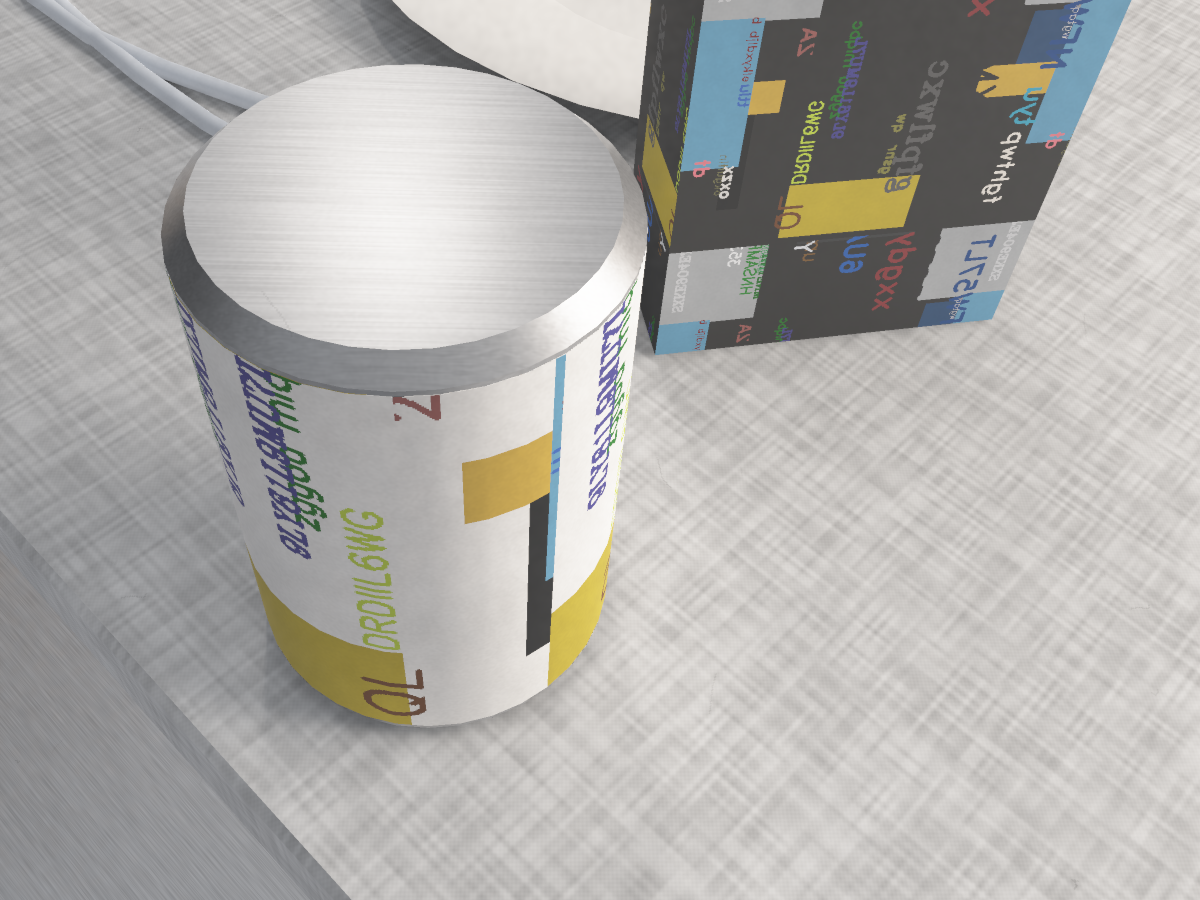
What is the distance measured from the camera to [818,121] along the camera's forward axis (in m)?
0.269

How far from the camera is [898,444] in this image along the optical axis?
0.305 m

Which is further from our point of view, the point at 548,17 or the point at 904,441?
the point at 548,17

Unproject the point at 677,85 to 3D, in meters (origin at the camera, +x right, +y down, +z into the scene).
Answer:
(0.017, -0.079, 0.266)

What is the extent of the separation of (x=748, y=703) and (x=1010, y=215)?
139 mm

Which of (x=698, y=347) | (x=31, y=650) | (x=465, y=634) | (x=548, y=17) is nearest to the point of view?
(x=465, y=634)

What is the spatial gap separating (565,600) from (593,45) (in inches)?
8.72

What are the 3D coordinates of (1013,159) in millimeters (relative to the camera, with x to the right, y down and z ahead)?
(97, -68, 289)

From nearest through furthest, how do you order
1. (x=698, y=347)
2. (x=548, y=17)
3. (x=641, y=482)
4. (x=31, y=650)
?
(x=641, y=482)
(x=698, y=347)
(x=548, y=17)
(x=31, y=650)

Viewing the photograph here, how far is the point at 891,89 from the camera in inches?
10.46

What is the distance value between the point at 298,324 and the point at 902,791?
0.156 meters

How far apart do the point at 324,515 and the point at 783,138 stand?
13.9 cm

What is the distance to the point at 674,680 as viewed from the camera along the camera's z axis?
26.1 cm

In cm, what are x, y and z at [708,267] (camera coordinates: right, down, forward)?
(2.6, -4.4, 29.7)

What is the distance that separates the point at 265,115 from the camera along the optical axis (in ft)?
0.643

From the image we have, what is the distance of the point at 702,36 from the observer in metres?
0.246

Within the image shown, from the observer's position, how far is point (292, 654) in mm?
245

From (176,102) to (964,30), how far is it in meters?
0.230

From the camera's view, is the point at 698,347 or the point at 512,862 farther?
the point at 698,347

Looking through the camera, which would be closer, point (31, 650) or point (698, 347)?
point (698, 347)

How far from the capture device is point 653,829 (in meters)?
0.240

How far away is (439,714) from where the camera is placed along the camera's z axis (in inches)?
9.52

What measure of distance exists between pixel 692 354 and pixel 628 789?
121 mm
